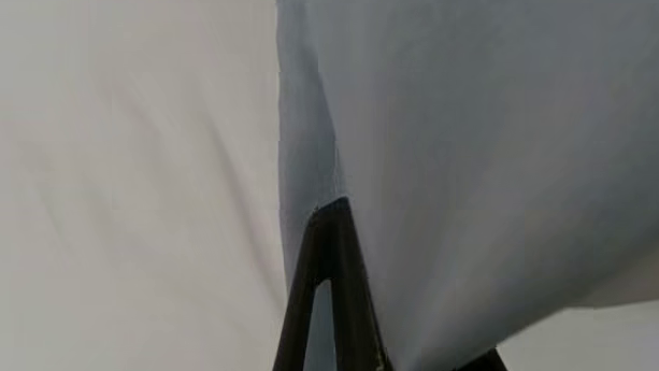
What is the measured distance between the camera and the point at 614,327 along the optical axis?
0.197m

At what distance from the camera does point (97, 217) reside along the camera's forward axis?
284 mm

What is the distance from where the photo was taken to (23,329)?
31.1cm

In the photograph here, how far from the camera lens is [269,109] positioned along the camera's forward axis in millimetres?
245

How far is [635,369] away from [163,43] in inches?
7.63

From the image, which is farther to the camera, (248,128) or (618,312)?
(248,128)

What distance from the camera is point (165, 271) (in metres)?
0.271

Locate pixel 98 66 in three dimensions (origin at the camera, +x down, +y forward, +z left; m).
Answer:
(-0.046, 0.277, 0.091)

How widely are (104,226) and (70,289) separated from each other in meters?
0.037

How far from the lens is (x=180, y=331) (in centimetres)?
27.1

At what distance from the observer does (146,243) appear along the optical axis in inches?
10.75

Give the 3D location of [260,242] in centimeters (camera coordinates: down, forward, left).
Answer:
(2.1, 25.0, 2.5)

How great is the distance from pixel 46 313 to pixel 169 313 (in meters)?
0.070

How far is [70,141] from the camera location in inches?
11.30

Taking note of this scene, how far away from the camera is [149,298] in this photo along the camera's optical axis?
0.276 metres

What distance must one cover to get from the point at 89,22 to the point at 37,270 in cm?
11.0

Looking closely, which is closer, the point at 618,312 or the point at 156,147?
the point at 618,312

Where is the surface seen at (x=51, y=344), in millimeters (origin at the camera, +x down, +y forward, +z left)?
(72, 304, 125)

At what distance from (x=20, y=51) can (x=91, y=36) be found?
0.041m

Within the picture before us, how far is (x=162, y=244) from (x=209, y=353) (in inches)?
1.82
